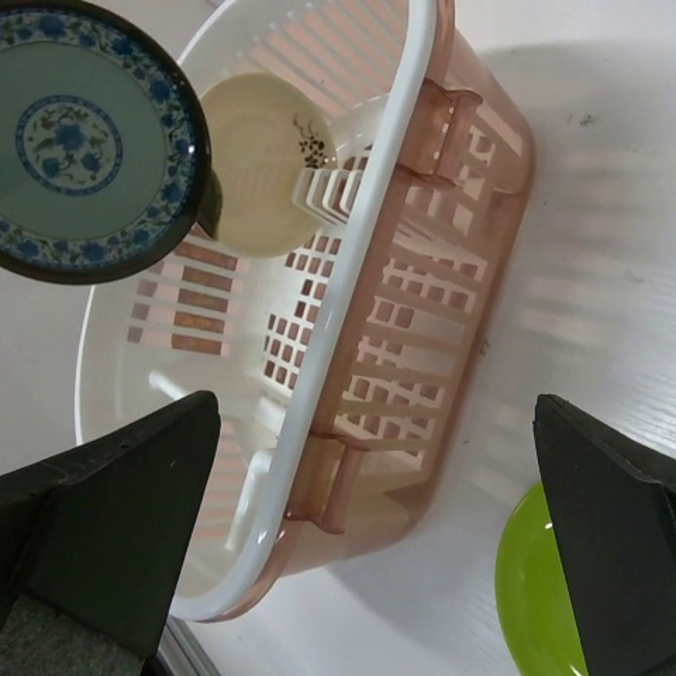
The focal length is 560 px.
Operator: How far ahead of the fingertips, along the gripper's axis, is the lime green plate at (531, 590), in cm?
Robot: Around 1.4 cm forward.
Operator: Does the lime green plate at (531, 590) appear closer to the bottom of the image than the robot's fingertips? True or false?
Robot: True.
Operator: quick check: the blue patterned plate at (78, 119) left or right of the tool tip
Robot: Pretty sure it's left.
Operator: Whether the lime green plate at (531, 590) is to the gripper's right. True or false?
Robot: True.
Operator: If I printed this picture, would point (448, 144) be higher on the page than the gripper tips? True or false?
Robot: True.
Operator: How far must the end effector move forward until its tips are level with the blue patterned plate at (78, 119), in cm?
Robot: About 20.4 cm.
